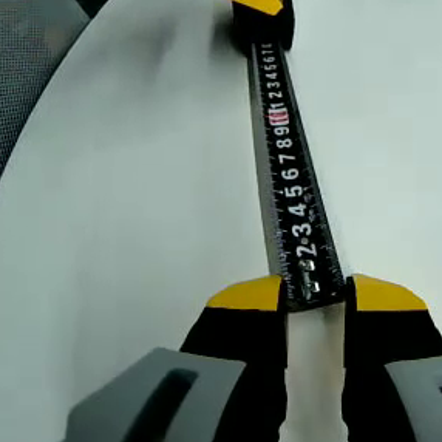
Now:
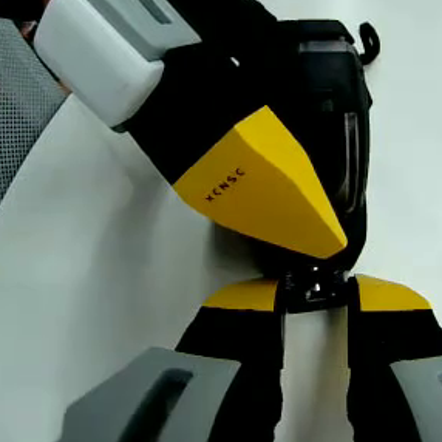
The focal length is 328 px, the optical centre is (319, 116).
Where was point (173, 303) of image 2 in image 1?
[186, 80]
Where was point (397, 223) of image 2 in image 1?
[315, 37]
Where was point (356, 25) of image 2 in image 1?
out of view
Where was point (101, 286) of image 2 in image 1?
[139, 85]
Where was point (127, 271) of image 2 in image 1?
[156, 74]
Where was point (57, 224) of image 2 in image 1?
[104, 70]
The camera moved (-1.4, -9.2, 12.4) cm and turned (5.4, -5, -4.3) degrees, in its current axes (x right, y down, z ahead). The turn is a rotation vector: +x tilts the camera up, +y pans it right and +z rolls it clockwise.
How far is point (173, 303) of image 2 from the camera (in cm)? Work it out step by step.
Match in image 1: (186, 80)
Lens distortion: too large to triangulate
Depth ≈ 11.5 cm
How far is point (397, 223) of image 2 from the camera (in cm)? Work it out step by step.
Match in image 1: (315, 37)
Lens distortion: too large to triangulate
Depth ≈ 15.1 cm
